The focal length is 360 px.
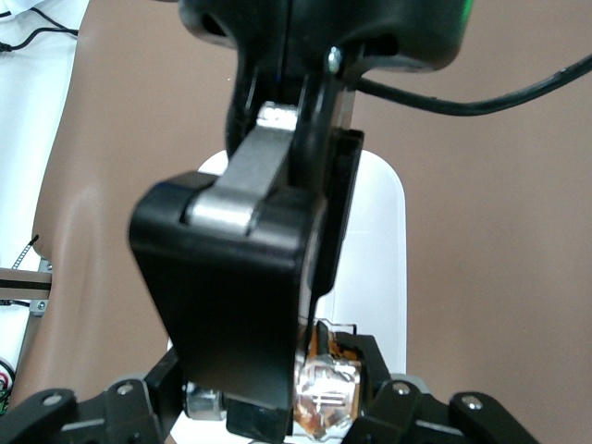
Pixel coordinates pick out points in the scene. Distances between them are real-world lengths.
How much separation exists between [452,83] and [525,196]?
0.21 meters

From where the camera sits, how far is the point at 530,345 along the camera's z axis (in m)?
0.47

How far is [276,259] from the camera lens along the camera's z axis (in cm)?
7.8

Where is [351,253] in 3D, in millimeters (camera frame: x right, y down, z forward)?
(53, 29, 368)

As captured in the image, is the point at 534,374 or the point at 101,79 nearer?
the point at 534,374

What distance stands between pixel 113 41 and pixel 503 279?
0.75 metres

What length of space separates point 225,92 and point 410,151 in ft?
1.04

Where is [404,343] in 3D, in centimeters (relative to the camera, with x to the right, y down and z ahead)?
(10.2, 11.4, 34.6)

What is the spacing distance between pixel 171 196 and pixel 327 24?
58 mm

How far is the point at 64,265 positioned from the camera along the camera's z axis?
546 mm

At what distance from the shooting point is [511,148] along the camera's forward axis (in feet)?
1.74

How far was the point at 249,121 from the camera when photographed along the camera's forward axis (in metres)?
0.10

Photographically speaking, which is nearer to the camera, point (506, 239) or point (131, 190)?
point (506, 239)

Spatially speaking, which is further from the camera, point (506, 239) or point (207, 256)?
point (506, 239)

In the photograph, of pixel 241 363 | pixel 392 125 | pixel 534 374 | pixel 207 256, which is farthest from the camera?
pixel 392 125

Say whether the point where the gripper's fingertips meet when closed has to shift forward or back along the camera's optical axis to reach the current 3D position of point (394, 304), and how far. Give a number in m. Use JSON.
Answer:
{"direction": "forward", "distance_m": 0.189}

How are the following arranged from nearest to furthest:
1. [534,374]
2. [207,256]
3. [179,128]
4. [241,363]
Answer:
1. [207,256]
2. [241,363]
3. [534,374]
4. [179,128]

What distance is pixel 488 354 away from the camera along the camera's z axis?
0.47m

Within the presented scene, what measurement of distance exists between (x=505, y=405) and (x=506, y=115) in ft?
1.35

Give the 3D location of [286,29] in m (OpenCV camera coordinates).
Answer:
(-0.003, -0.051, 0.092)

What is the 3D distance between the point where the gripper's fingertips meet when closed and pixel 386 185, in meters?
0.26

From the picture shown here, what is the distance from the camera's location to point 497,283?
49.1 centimetres

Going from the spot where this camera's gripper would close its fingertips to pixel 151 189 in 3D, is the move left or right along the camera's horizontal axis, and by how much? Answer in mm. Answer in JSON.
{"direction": "left", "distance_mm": 26}

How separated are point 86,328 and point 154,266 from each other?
54.6 cm

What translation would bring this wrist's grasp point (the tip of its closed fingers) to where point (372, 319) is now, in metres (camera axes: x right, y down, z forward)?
(0.082, 0.030, 0.188)

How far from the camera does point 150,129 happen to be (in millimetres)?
594

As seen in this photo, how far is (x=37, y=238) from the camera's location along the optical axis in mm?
563
